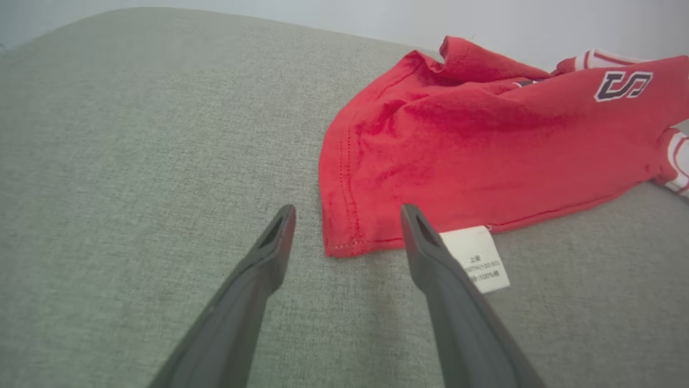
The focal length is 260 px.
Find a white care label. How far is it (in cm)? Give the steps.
Pixel: (470, 244)
Edge pixels: (463, 229), (488, 292)
Apparent span = √((488 − 463)² + (292 − 229)²) = 68 px
Actual span ≈ 3.4 cm
Depth = focal length × actual span ÷ apparent span = 260 × 3.4 ÷ 68 = 13.0 cm
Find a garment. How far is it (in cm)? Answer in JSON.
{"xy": [489, 140], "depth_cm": 18.4}
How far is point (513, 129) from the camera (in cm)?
19.0
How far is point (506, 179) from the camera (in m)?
0.171
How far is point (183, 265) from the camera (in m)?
0.118
